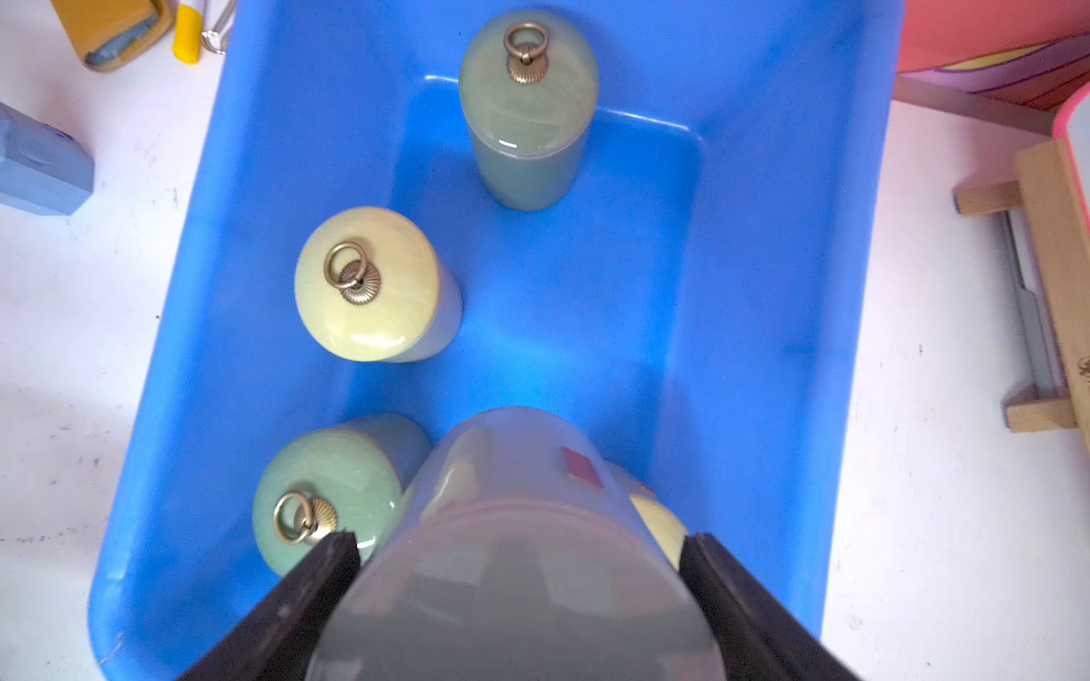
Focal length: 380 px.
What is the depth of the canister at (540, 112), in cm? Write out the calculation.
Actual span ≈ 7.6 cm
Opposite edges: (459, 91), (589, 126)
Span in the image = sqrt((589 - 459)^2 + (126 - 91)^2) = 135 px
Distance = focal length * actual span / span in the image = 380 * 7.6 / 135 = 21.4 cm
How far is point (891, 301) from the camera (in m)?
0.29
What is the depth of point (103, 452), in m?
0.29
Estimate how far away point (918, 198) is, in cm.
29.8
